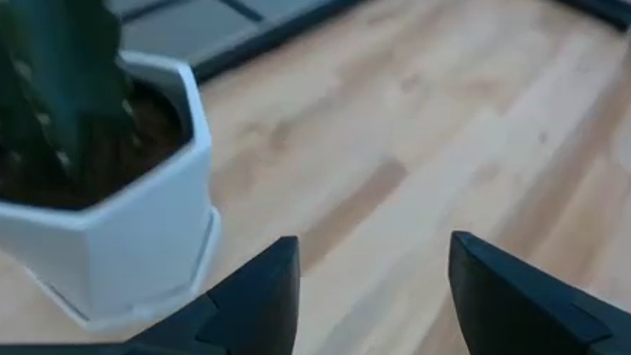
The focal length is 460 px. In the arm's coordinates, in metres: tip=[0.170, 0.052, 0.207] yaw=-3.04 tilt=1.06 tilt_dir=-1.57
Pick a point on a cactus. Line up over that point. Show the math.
Cactus: at (45, 36)
Spot straight below the gripper: below the picture
Gap right in the picture: about -0.120 m
Gap up in the picture: about 0.104 m
Picture right, in the arm's axes = (cos(yaw), sin(yaw)) = (cos(-3.04), sin(-3.04)) = (-0.995, -0.101)
Picture up, in the arm's axes = (-sin(yaw), cos(yaw)) = (0.101, -0.995)
Move = gap right * picture right + gap up * picture up = -0.120 * (-0.995, -0.101) + 0.104 * (0.101, -0.995) = (0.130, -0.091) m
Goal = tip + move = (0.170, 0.052) + (0.130, -0.091) = (0.300, -0.039) m
Length of the move = sqrt(0.130^2 + (-0.091)^2) = 0.159 m
Lined up already (within 0.02 m)? 0.159 >= 0.02, so no
